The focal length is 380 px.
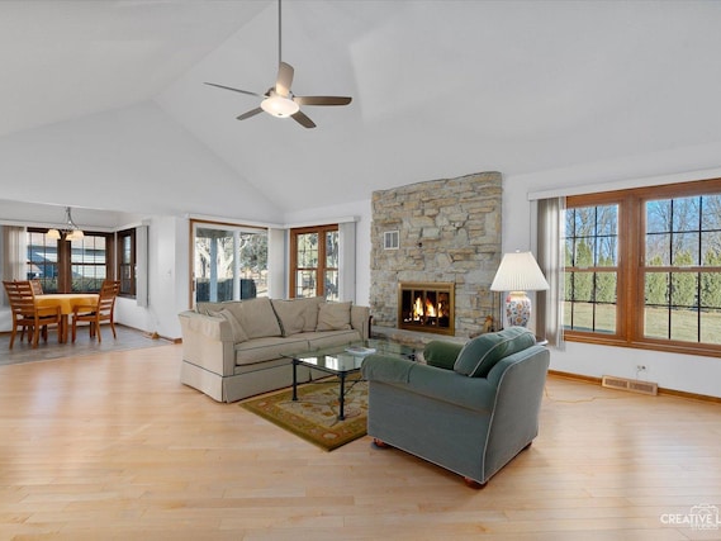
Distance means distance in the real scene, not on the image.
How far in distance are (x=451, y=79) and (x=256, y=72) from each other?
2.26m

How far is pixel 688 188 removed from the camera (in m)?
3.71

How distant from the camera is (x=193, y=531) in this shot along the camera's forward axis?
5.75 feet

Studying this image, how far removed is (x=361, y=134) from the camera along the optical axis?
192 inches

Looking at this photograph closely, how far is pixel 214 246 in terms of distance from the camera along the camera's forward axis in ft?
22.3

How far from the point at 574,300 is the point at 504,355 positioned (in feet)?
9.30

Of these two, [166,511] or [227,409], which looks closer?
[166,511]

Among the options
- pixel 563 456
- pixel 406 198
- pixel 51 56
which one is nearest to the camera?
pixel 563 456

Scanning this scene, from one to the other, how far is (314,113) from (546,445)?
170 inches

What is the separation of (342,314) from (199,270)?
322 cm

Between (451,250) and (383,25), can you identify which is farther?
(451,250)

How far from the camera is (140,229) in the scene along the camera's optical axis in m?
6.93

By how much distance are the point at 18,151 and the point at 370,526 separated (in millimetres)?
5844

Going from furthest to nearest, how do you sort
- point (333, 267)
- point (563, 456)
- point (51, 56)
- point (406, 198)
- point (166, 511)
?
1. point (333, 267)
2. point (406, 198)
3. point (51, 56)
4. point (563, 456)
5. point (166, 511)

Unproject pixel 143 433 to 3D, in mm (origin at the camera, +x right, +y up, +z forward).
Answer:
(-1620, -1220, 2770)

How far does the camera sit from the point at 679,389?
12.3 feet

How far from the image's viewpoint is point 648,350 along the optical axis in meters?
3.93

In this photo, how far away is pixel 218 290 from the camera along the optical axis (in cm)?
691

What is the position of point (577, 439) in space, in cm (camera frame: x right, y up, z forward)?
(160, -124, 280)

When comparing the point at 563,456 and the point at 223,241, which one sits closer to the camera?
the point at 563,456

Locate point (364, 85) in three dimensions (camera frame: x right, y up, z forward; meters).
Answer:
(0.04, 2.00, 4.06)

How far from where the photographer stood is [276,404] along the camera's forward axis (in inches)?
132

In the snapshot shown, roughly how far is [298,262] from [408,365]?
5.45m
